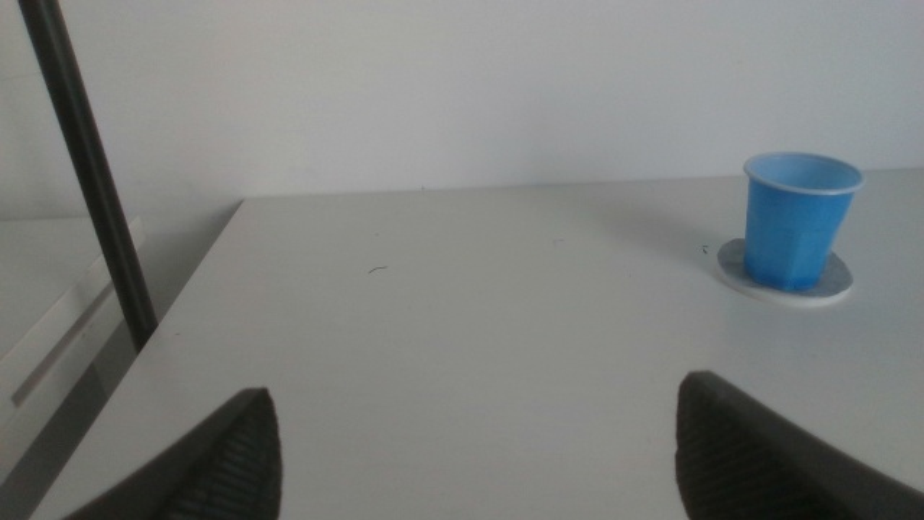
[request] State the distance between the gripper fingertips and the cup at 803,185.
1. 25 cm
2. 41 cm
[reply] 2
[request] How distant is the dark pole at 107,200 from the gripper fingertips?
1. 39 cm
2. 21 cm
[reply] 1
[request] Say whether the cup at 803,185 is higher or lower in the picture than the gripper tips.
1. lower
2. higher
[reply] 2
